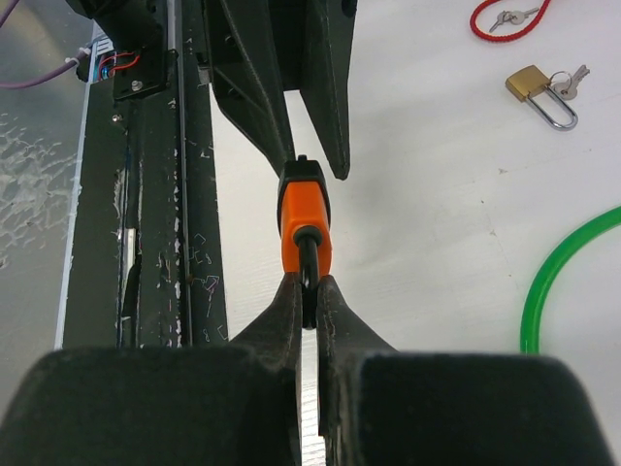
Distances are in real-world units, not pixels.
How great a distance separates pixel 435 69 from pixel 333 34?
262 millimetres

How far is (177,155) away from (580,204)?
39.5cm

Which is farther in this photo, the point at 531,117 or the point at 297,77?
the point at 531,117

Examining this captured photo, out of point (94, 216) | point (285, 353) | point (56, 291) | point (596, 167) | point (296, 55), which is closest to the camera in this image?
point (285, 353)

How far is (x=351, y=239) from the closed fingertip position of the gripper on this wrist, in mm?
192

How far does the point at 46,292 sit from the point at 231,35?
13.39 inches

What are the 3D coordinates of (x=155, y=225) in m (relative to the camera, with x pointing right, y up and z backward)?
(-0.163, 0.012, -0.390)

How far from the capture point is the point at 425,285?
0.308 m

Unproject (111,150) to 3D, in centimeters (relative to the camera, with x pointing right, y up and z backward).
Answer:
(-23.8, 10.1, -44.2)

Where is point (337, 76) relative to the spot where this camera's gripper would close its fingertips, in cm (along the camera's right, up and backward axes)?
(1.2, 9.5, -3.1)

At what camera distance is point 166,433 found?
30 mm

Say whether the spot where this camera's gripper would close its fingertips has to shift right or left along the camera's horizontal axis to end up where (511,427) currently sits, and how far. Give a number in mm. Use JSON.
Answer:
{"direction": "right", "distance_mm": 17}

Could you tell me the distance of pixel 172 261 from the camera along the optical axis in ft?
1.205

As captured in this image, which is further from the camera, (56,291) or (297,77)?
(56,291)

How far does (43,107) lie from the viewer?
506 millimetres

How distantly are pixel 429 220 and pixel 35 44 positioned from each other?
644 mm

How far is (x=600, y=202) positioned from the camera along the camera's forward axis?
12.01 inches

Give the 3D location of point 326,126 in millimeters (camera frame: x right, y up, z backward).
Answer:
(6, 57, -195)

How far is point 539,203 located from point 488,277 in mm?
80

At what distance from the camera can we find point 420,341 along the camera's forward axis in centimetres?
29.2

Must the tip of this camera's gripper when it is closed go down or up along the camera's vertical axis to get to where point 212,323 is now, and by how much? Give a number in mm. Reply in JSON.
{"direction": "down", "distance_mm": 61}

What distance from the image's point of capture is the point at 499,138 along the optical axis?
34.7cm

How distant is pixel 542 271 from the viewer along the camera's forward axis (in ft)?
0.939

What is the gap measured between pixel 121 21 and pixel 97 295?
336 mm

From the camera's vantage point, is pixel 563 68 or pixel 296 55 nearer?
pixel 296 55

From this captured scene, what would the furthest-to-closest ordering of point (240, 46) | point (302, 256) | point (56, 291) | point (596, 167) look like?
point (56, 291), point (596, 167), point (240, 46), point (302, 256)

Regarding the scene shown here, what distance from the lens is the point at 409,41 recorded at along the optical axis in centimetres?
41.8
